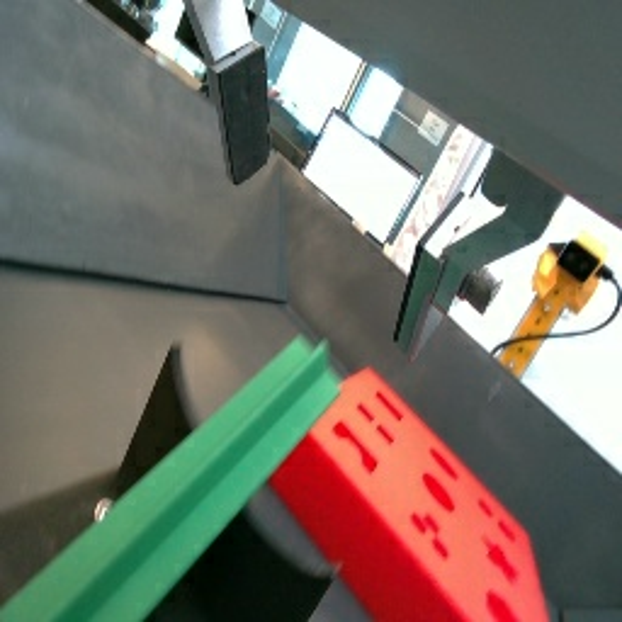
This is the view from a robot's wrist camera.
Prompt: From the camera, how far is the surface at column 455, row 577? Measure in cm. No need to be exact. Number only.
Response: 27

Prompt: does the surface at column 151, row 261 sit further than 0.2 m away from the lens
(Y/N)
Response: Y

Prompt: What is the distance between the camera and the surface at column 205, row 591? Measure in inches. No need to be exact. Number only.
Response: 7

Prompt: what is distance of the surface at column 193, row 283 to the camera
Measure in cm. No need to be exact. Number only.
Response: 45

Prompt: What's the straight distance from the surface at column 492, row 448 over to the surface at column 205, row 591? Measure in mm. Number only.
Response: 450

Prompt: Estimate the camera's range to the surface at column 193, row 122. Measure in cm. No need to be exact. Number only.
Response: 49

